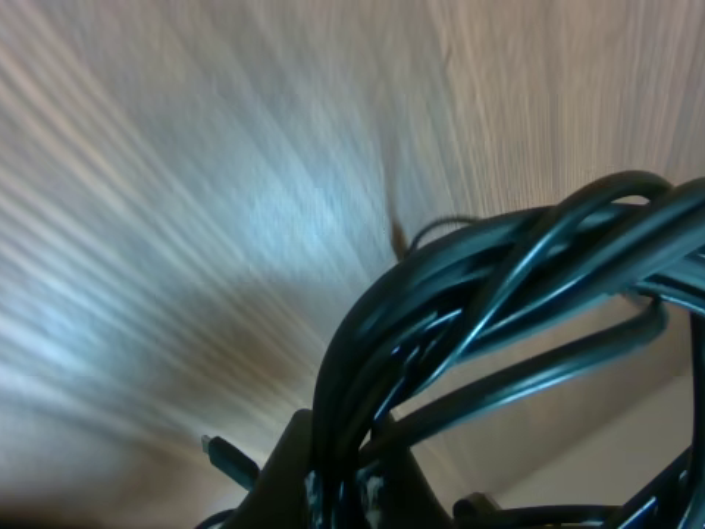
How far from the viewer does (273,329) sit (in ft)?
0.92

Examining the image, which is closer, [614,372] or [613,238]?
[613,238]

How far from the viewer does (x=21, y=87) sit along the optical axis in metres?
0.15

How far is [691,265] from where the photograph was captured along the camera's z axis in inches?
3.09

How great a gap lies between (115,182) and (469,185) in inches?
7.20

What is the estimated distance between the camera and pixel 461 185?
0.885 ft

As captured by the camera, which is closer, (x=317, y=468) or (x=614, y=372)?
(x=317, y=468)

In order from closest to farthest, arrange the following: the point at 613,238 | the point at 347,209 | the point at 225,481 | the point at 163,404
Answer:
1. the point at 613,238
2. the point at 347,209
3. the point at 163,404
4. the point at 225,481

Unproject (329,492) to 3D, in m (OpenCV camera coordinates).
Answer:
(-0.004, 0.041, 0.085)

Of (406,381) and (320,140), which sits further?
(320,140)

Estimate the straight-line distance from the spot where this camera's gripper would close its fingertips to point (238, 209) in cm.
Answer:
14.2

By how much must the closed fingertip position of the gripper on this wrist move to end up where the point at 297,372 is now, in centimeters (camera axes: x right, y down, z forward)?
(-3.4, 3.8, 22.3)

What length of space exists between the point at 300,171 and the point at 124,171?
0.241 ft

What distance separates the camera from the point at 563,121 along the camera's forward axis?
273mm

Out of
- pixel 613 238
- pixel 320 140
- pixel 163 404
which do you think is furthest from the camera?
pixel 163 404

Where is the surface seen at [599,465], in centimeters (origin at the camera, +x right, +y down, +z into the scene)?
(41.5, 33.7, 80.0)

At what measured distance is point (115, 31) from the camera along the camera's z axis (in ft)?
0.49

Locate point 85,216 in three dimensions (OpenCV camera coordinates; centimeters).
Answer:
(-10.6, -1.9, 18.6)

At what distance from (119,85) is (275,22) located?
0.06 m

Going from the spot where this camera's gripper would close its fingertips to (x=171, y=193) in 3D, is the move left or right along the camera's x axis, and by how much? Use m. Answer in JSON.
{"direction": "left", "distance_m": 0.073}

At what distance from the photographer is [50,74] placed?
151 millimetres

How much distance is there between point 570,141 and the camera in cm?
28.7

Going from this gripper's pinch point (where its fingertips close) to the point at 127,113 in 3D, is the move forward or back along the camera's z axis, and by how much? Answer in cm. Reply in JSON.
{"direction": "forward", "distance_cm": 7.3}

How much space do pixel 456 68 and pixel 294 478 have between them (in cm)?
20.0

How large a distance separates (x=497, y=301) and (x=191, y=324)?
202mm

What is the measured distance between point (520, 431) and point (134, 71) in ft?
2.03

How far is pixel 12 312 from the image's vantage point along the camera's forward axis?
0.651ft
